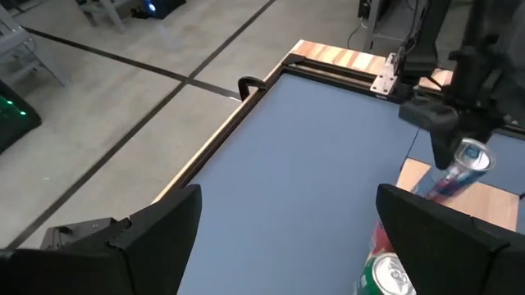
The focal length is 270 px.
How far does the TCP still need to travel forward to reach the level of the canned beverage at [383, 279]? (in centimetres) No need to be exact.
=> 16 cm
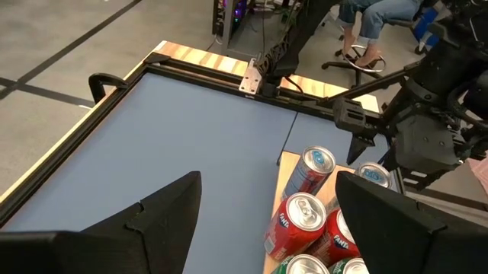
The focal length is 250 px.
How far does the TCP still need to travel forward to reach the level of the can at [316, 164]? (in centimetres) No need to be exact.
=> 24 cm
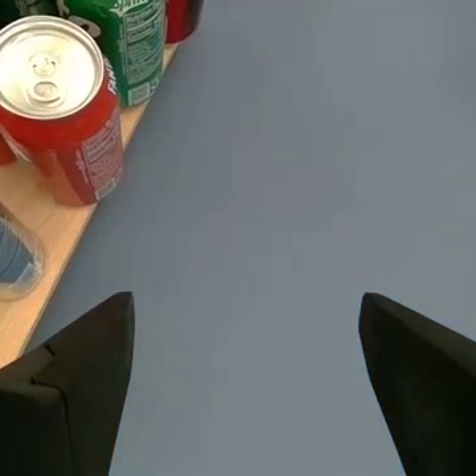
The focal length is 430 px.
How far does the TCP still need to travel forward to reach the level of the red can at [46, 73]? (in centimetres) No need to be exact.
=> 12 cm
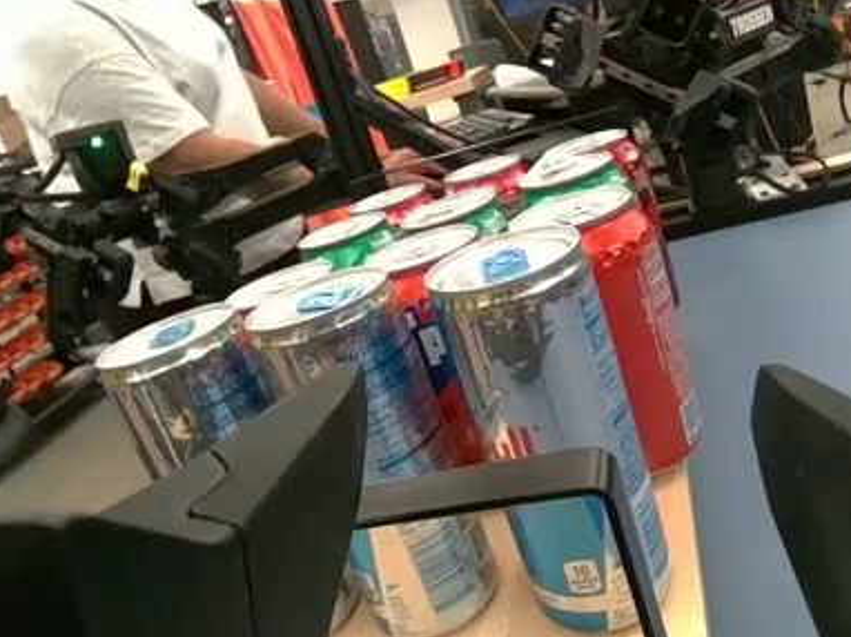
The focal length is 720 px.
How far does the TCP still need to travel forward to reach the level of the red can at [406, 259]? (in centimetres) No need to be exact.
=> 22 cm
